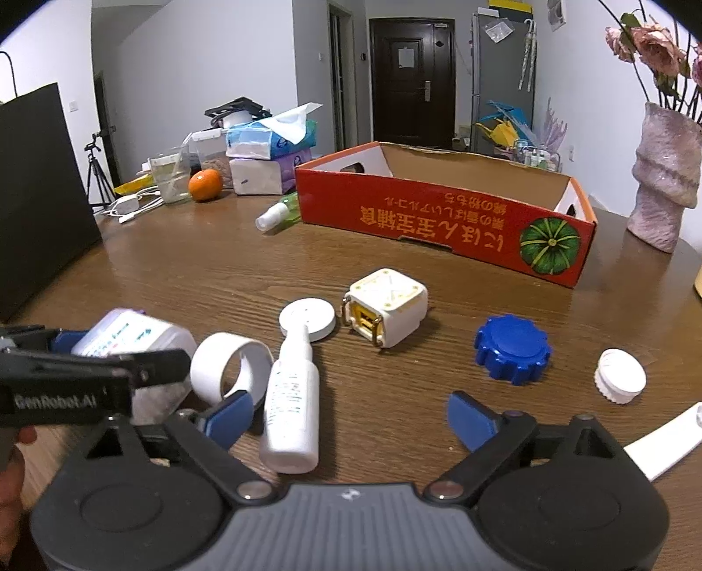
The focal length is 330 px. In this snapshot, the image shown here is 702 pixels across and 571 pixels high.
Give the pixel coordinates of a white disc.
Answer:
[307, 318]

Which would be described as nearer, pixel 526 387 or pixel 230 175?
pixel 526 387

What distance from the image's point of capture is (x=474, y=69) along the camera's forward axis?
204.3 centimetres

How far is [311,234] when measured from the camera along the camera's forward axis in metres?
0.37

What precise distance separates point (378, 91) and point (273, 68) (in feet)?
7.35

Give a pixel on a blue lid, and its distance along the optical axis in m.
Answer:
(511, 348), 0.187 m

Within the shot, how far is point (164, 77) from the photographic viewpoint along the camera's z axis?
226.6 cm

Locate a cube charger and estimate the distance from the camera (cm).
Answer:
(386, 307), 20.1 cm

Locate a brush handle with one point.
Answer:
[658,443]

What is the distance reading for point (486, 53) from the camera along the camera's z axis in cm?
191.7

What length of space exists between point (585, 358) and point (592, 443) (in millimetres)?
167

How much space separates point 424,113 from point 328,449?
15.658ft

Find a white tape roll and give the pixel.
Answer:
[230,369]

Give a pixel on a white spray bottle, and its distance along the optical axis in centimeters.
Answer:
(290, 408), 15.3 centimeters

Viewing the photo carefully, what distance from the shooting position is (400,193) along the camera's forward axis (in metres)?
0.30

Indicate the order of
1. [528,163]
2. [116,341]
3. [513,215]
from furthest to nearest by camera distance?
[528,163], [513,215], [116,341]

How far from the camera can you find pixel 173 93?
2382 mm

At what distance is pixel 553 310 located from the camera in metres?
0.24

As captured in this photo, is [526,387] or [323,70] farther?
[323,70]

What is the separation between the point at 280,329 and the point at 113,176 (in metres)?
4.59

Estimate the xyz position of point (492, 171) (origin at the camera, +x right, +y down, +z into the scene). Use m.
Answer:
(0.215, -0.224, 0.433)

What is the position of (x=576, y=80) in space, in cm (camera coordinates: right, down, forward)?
(122.4, -129.4, 110.1)

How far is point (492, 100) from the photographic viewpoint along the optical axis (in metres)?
2.18
